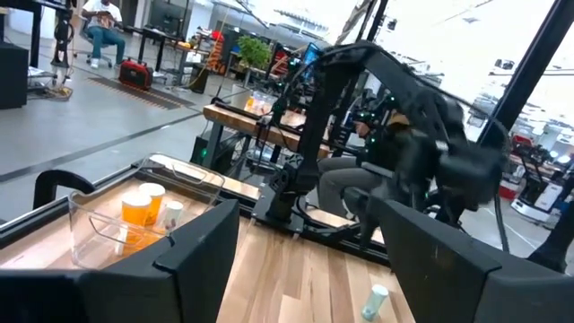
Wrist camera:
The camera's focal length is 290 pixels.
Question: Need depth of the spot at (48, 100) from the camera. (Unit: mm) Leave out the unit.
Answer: 3342

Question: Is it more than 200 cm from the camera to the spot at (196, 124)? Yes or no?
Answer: yes

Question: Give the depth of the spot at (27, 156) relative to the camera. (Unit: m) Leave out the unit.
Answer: 2.205

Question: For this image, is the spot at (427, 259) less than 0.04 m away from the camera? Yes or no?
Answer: no

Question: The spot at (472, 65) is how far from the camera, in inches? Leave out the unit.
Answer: 173.8

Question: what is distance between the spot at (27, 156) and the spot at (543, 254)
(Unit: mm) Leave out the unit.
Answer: 3033

